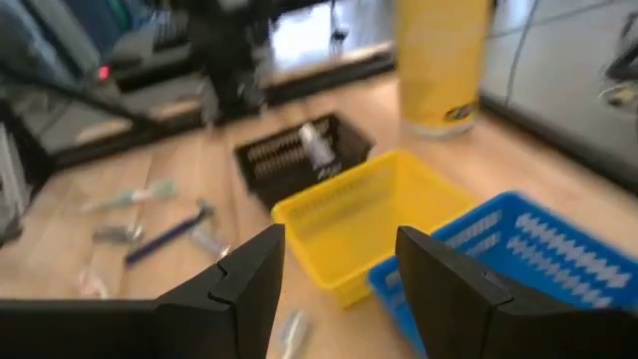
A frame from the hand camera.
### Determine the left-right offset of the yellow bin at <355, 215> from the fingertips. I need it in cm. Leave out the unit. Positive means right.
3.2

### How far is the yellow bin at <355, 215> in front of your fingers, counting only the direction they point (cm)? Leave out the unit.
23.2

